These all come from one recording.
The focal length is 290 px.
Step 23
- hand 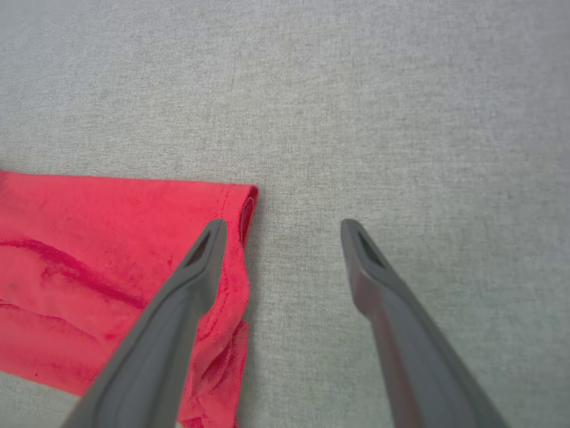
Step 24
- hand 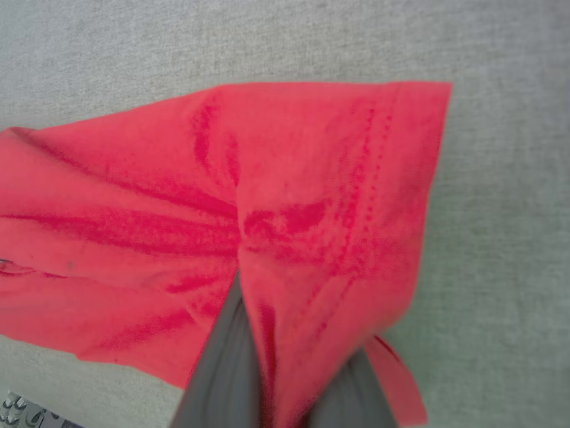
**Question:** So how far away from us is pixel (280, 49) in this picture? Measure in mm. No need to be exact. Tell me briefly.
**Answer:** 123 millimeters, roughly.

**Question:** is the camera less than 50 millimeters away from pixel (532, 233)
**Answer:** No

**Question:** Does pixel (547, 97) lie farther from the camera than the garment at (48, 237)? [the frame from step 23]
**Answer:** No

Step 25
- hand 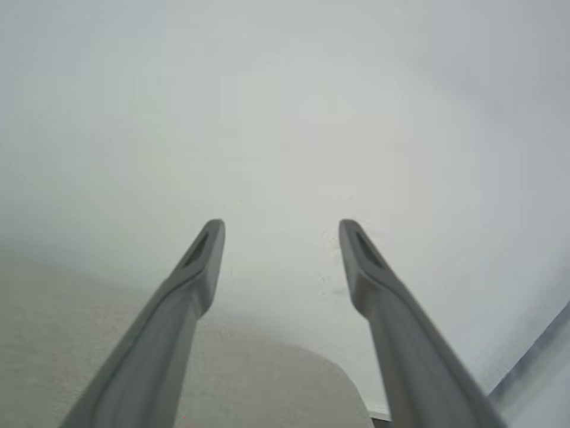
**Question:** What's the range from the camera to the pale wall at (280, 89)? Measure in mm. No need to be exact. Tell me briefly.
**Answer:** 471 millimeters, roughly.

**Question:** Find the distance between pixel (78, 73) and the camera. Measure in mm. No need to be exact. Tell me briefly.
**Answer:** Roughly 439 millimeters.

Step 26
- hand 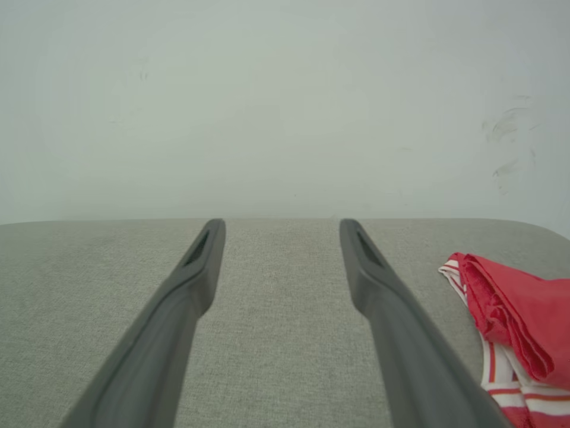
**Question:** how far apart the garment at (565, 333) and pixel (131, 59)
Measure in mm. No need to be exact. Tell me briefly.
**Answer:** That's roughly 781 millimeters.

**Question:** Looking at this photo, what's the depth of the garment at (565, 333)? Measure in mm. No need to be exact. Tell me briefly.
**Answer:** 204 millimeters, roughly.

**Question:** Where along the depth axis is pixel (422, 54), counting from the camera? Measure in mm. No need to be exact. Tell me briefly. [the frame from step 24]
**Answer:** That's 106 millimeters.

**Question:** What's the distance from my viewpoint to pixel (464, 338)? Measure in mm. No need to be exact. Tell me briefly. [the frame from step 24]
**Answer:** Around 102 millimeters.

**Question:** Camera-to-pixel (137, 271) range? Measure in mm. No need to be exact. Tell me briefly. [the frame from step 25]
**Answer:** About 565 millimeters from the camera.

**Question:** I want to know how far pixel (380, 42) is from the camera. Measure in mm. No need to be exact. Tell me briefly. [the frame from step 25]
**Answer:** 460 millimeters from the camera.

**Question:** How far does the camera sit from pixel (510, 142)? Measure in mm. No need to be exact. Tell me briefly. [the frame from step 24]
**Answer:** I'd estimate 97 millimeters.

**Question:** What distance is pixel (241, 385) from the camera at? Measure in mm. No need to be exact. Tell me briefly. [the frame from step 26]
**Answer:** The camera is 221 millimeters from pixel (241, 385).

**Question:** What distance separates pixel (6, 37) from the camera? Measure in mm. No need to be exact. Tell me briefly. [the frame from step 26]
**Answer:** Pixel (6, 37) sits about 606 millimeters away.

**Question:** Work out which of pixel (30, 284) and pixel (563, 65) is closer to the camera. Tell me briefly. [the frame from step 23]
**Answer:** Should be pixel (563, 65).

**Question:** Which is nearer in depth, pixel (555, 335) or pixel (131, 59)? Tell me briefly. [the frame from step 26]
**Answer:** I'd say pixel (555, 335).

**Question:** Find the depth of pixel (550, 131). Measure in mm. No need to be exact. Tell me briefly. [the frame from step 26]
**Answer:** Somewhere near 556 millimeters.

